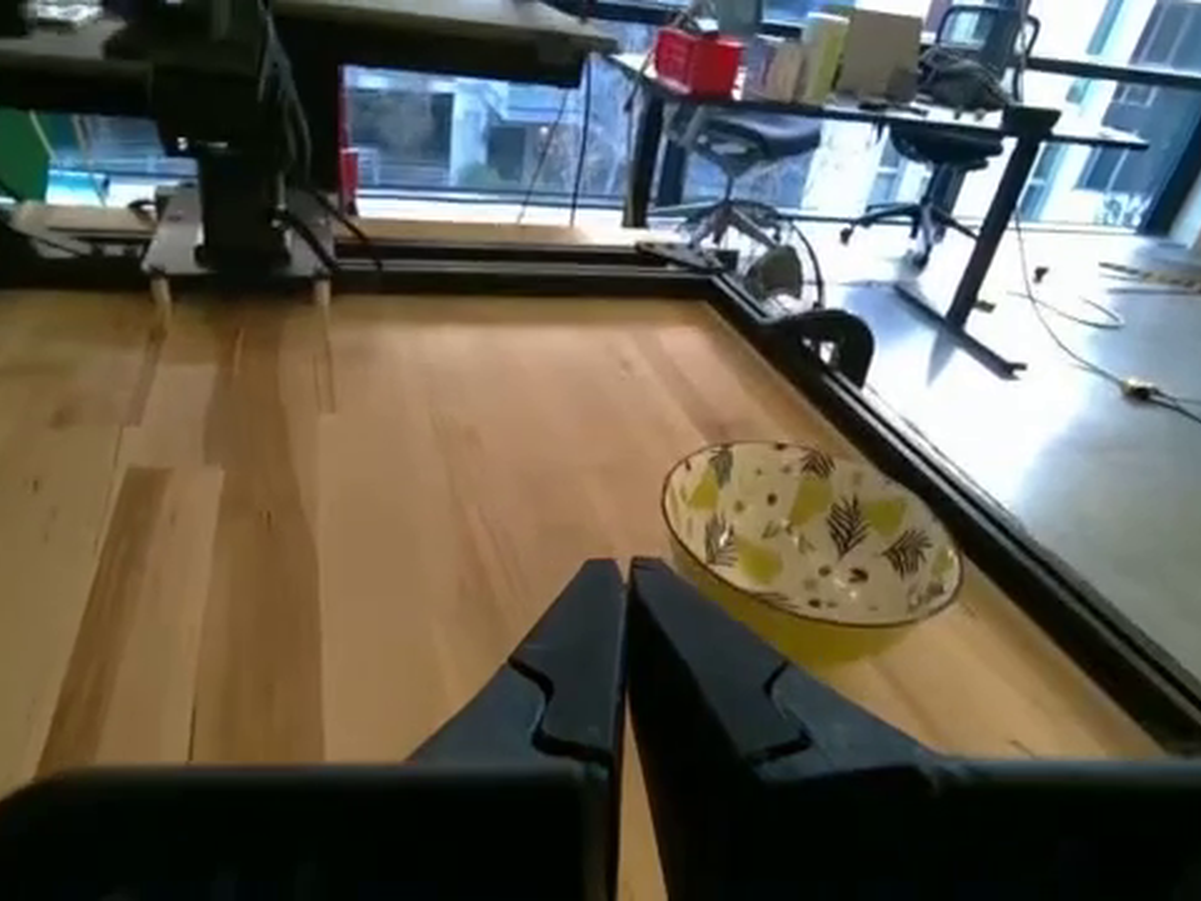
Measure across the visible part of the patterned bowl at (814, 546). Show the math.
Real size ≈ 11.2 cm
Edges: (694, 456), (915, 624)
Size in pixels = √((915 - 694)² + (624 - 456)²) = 278 px
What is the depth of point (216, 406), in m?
0.45
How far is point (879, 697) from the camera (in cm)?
32.9
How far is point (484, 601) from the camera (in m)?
0.35
